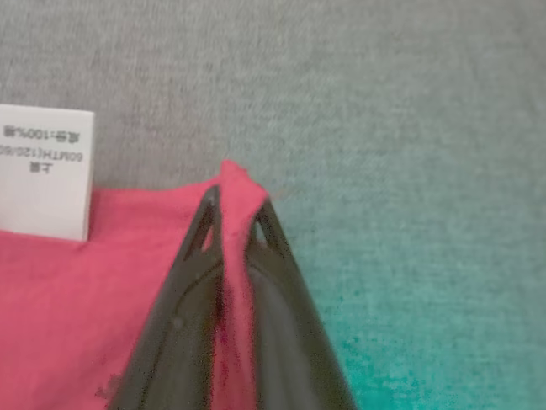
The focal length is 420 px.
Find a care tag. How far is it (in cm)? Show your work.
Position in the image: (39, 137)
Edges: (32, 234), (42, 108)
Apparent size = sqrt((42 - 32)^2 + (234 - 108)^2) = 126 px
Actual size: about 3.2 cm
Distance from the camera = focal length * actual size / apparent size = 420 * 3.2 / 126 = 10.7 cm
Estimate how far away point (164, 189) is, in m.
0.11
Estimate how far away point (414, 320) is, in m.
0.10
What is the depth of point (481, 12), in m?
0.14
